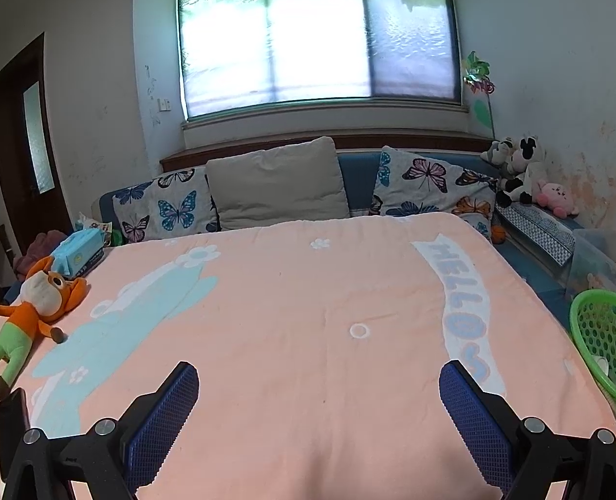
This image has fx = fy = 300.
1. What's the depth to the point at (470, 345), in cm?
31 cm
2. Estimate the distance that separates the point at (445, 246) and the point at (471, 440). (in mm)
525 mm
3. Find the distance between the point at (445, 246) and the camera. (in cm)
54 cm
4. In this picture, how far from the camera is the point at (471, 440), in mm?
70 mm
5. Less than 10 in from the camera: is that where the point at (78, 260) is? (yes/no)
no
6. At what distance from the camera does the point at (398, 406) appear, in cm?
25 cm
